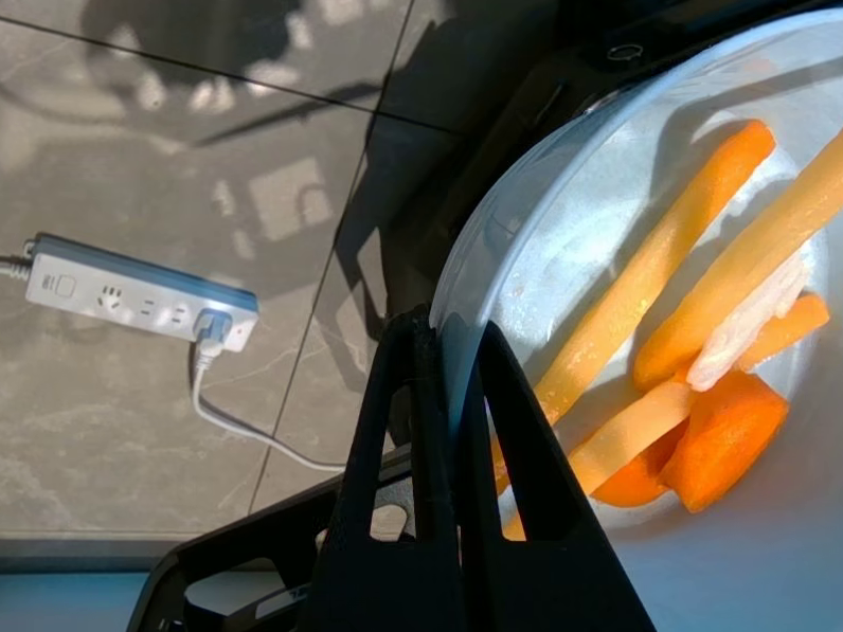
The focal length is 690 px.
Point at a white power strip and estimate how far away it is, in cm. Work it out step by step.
Position in the image: (95, 283)
Edge pixels: (32, 266), (254, 325)
Apparent size = sqrt((254 - 32)^2 + (325 - 266)^2) = 230 px
Actual size: about 20.6 cm
Depth = focal length * actual size / apparent size = 690 * 20.6 / 230 = 61.8 cm
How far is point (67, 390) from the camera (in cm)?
72.1
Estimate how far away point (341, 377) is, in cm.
80.9
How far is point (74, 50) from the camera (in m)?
0.534
